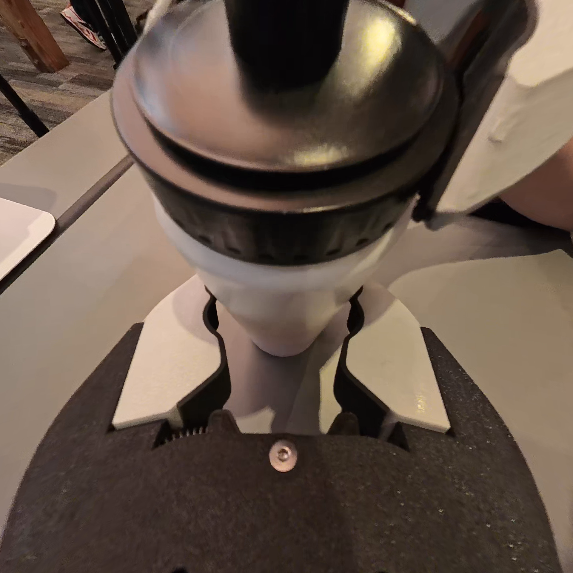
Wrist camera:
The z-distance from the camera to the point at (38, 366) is 21.7cm.
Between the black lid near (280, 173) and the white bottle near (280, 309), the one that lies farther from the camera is the white bottle.
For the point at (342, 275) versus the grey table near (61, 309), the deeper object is the grey table near (61, 309).
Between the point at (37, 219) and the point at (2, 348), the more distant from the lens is the point at (37, 219).
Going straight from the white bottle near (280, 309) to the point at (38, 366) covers 27.3cm.
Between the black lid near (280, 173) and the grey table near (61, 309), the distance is 31.1cm.
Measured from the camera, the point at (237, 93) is 3.9cm away.
